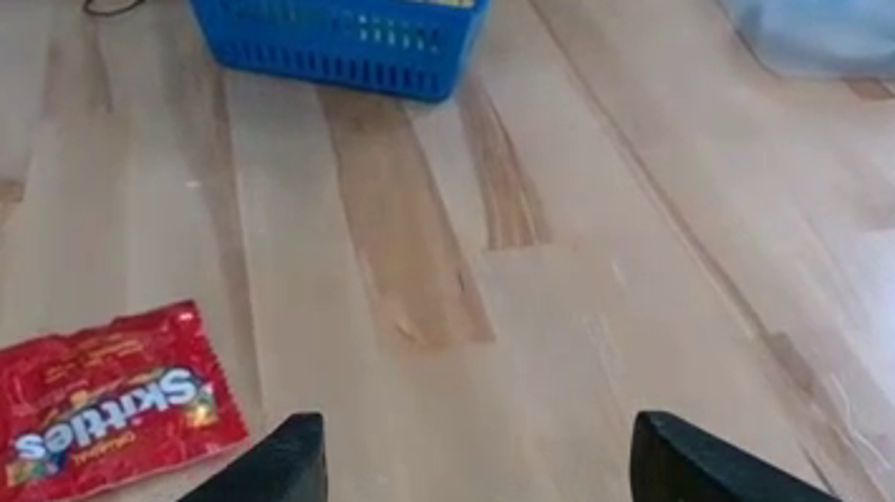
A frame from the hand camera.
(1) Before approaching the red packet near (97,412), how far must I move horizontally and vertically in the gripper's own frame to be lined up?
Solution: 11.7 centimetres left, 6.6 centimetres down
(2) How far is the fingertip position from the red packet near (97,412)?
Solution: 19.5 centimetres
